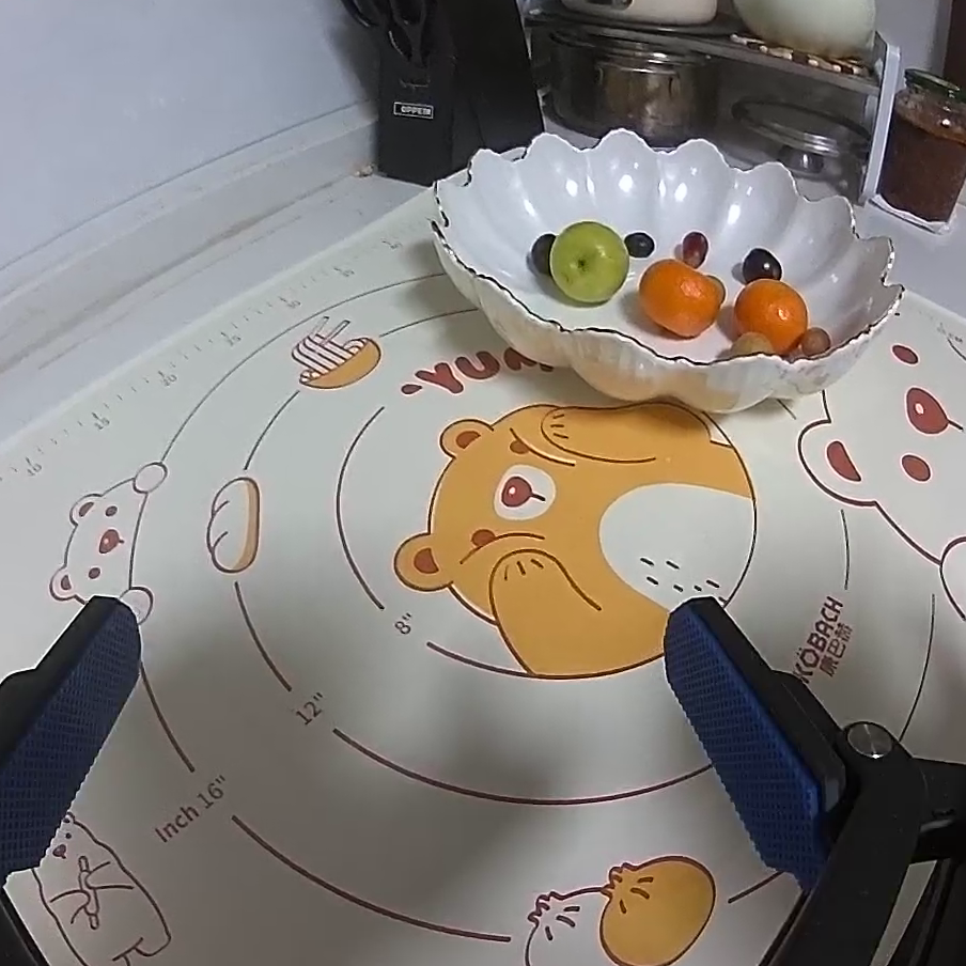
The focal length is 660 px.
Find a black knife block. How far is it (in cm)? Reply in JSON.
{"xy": [464, 77], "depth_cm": 49.8}
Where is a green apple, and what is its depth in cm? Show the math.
Pixel: (587, 261)
Edges: (589, 221), (589, 305)
Size in pixels = 305 − 221 = 84 px
Actual size ≈ 5.0 cm
Distance from the camera = focal length × actual size ÷ size in pixels = 660 × 5.0 ÷ 84 = 39.3 cm
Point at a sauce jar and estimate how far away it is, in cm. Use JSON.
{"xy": [934, 141], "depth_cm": 43.2}
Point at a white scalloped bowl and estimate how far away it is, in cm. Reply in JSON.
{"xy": [731, 205], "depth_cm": 42.7}
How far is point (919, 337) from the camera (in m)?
0.36
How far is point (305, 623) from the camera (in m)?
0.26
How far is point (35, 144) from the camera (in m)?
0.38
